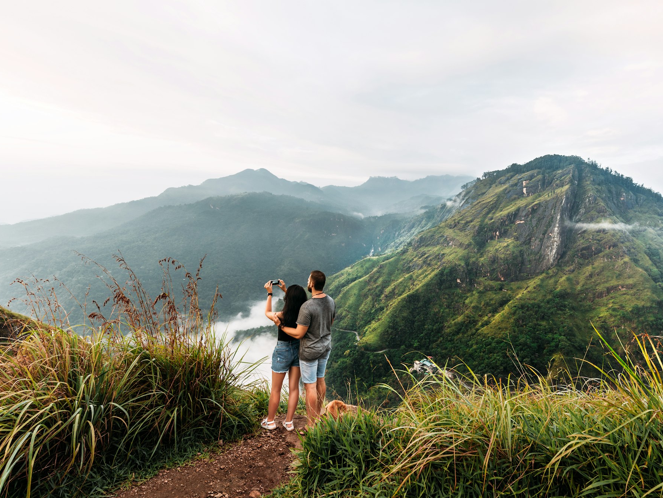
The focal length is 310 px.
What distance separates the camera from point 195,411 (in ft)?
11.3

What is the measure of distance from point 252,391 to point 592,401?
385 centimetres

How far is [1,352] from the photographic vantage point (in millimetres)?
2771

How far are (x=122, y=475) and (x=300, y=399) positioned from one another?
286cm

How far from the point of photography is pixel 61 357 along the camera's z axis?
2908 mm

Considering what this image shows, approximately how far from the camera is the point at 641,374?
2604 mm

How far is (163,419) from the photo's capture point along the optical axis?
317cm

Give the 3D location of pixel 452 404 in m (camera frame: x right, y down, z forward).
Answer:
(1.09, 1.42, 2.75)

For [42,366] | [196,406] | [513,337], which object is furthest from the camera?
[513,337]

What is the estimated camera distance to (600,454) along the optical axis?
1.78 metres

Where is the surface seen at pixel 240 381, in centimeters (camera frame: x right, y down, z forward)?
(-119, 174, 396)

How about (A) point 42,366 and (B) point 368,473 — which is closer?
(B) point 368,473

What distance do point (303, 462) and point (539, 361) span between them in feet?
300

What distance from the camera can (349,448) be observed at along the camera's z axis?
2.56 metres

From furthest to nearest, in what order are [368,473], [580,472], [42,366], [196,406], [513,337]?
[513,337]
[196,406]
[42,366]
[368,473]
[580,472]

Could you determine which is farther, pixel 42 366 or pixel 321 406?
pixel 321 406

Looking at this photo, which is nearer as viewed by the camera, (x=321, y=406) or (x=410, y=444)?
(x=410, y=444)

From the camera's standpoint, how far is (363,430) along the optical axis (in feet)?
8.66

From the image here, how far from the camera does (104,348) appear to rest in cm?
315

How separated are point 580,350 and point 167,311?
102686 millimetres

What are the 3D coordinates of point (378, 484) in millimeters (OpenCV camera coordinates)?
(340, 1711, 2198)

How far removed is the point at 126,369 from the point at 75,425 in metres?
0.80

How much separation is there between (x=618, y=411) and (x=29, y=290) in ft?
17.5
